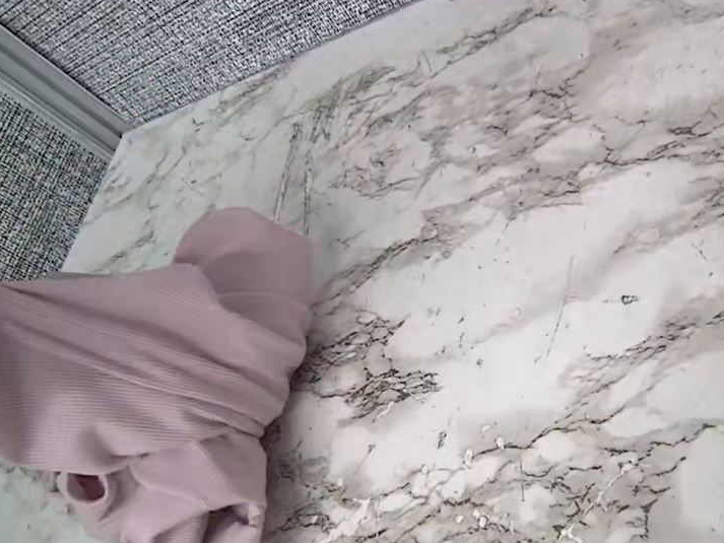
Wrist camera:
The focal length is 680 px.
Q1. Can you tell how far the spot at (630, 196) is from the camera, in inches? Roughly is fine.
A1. 13 in.

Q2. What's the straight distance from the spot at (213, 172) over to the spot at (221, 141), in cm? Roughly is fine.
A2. 3 cm.

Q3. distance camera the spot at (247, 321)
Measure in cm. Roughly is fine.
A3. 40 cm.

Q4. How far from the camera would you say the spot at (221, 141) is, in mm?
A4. 692 mm.

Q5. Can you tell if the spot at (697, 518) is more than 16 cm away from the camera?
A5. Yes.

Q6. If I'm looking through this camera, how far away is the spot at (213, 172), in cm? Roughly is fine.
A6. 67 cm.

